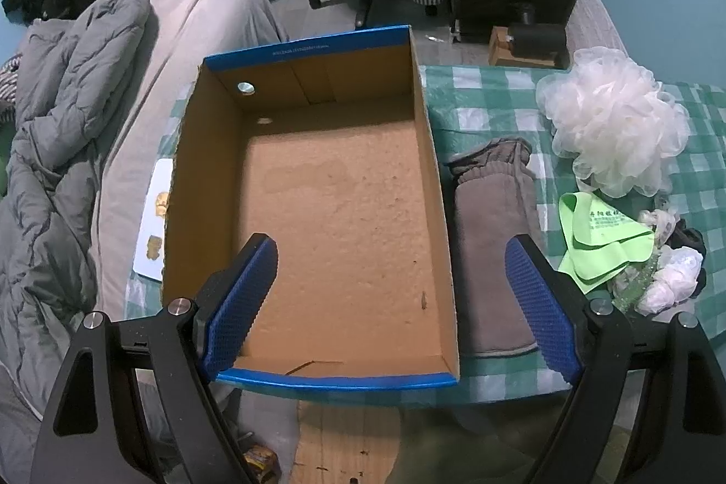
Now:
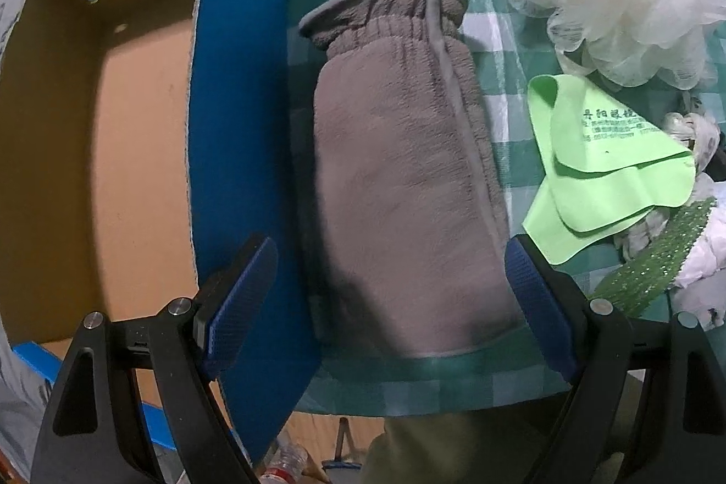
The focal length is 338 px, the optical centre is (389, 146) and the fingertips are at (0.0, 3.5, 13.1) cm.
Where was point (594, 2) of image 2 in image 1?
[600, 153]
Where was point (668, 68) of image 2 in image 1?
[639, 186]
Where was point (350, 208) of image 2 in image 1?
[479, 259]
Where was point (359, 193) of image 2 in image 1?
[483, 252]
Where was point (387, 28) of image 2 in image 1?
[496, 168]
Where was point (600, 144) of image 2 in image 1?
[599, 230]
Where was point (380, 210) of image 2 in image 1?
[493, 262]
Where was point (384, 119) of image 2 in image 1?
[497, 217]
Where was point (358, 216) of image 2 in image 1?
[482, 264]
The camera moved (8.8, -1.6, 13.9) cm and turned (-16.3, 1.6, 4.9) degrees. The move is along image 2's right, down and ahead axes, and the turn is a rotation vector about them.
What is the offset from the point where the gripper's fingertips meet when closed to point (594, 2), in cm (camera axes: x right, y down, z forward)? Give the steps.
Same point in image 1: (600, 153)
Lens distortion: too large to triangulate
Depth ≈ 13.8 cm
Right of the camera ≈ 10.5 cm
Down from the camera ≈ -7.3 cm
Offset = (right, down, depth) − fingertips = (10.5, -7.3, 13.8) − (0.0, 3.5, 13.1) = (10.5, -10.8, 0.7) cm
Between the fingers? no
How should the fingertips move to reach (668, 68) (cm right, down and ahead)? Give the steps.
Same point in image 1: (639, 186)
Lens distortion: too large to triangulate
Depth ≈ 13.9 cm
Right of the camera ≈ 15.8 cm
Down from the camera ≈ -4.4 cm
Offset = (right, down, depth) − fingertips = (15.8, -4.4, 13.9) − (0.0, 3.5, 13.1) = (15.8, -7.9, 0.8) cm
Between the fingers? no
